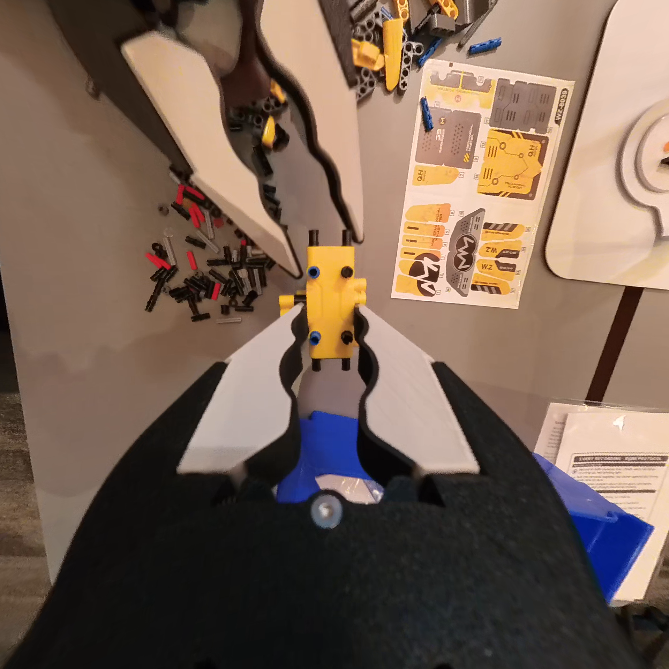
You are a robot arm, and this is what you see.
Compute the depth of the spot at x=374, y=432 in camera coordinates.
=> Maybe 2.8 in.
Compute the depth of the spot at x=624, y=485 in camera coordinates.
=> Maybe 13.3 in.
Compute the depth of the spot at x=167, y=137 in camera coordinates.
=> Maybe 4.3 in.
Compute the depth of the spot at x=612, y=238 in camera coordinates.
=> Maybe 10.4 in.
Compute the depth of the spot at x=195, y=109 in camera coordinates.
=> Maybe 4.3 in.
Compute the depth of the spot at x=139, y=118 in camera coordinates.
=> Maybe 4.1 in.
